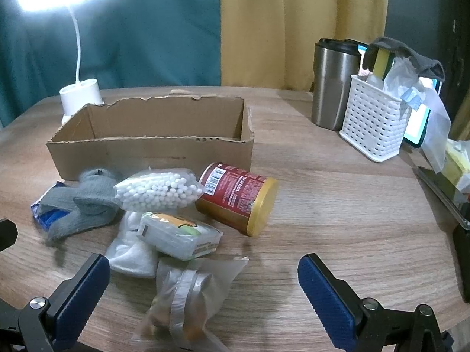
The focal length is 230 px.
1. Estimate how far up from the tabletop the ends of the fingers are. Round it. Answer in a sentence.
The drop is 7 cm.
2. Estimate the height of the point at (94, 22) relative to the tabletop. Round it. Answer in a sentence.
Its height is 21 cm.
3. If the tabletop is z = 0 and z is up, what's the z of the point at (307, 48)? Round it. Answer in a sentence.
It's 12 cm up.
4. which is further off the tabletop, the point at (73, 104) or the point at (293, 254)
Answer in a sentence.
It's the point at (73, 104).
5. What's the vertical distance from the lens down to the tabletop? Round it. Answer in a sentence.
It's 18 cm up.
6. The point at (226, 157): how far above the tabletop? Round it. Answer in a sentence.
It's 5 cm up.
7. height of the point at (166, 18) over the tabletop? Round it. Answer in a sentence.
Its height is 19 cm.
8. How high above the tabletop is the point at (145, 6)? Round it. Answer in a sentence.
It's 23 cm up.
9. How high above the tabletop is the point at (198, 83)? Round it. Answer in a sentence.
It's 0 cm up.
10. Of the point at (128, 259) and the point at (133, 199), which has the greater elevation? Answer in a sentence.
It's the point at (133, 199).
